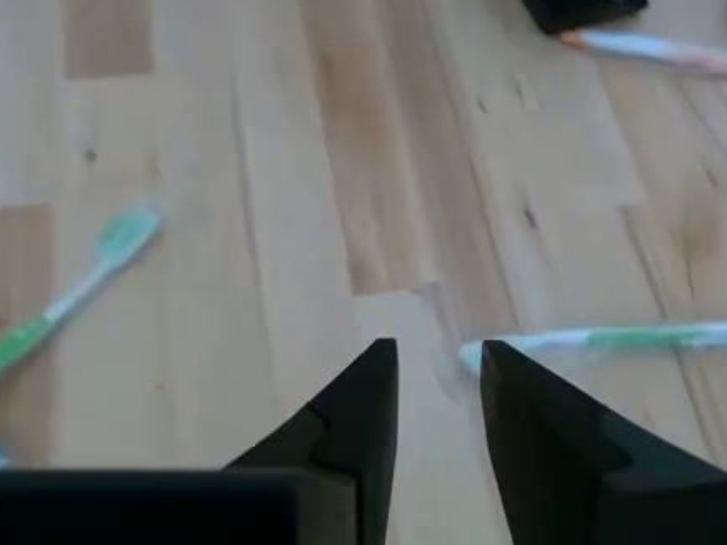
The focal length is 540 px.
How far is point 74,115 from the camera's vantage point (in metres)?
0.29

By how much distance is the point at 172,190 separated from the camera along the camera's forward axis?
0.28m

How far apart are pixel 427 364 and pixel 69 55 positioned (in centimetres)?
25.8

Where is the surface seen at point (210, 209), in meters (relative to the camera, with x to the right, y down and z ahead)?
(-0.077, -0.032, 0.278)

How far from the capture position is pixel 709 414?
0.845ft

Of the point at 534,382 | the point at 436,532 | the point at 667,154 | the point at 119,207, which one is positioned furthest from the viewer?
the point at 667,154

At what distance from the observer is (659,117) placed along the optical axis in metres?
0.32

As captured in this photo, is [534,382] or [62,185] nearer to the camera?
[534,382]

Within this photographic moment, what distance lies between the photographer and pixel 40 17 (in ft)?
1.02

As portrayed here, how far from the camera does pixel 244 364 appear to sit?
0.827ft

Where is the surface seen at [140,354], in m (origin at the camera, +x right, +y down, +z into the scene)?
(-0.101, 0.037, 0.250)

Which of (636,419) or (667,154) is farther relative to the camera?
(667,154)

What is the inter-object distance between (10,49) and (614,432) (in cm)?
35.7

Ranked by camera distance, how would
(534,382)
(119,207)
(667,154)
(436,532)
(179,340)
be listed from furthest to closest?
1. (667,154)
2. (119,207)
3. (179,340)
4. (436,532)
5. (534,382)

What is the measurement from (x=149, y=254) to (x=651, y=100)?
0.30 m

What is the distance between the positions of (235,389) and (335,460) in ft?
0.65

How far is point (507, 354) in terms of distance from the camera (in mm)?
96

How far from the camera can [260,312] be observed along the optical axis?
0.26 meters

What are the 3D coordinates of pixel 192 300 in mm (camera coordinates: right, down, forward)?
(-81, 13, 261)

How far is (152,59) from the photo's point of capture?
0.31 meters

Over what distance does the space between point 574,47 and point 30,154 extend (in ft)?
1.05

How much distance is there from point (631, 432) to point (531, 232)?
231 millimetres

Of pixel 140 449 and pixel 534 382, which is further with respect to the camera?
pixel 140 449
